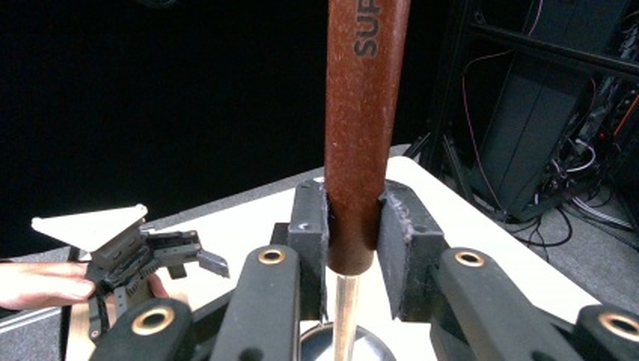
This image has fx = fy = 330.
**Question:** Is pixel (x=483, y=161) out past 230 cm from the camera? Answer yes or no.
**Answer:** No

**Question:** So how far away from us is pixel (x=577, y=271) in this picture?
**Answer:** That's 118.6 cm.

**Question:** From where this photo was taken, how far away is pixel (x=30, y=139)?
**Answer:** Around 69.6 cm.

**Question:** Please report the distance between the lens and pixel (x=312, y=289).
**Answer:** Roughly 7.5 cm.

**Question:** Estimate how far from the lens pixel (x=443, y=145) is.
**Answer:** Roughly 133.8 cm.

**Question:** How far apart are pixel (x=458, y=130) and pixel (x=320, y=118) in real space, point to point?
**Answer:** It comes to 65.2 cm.

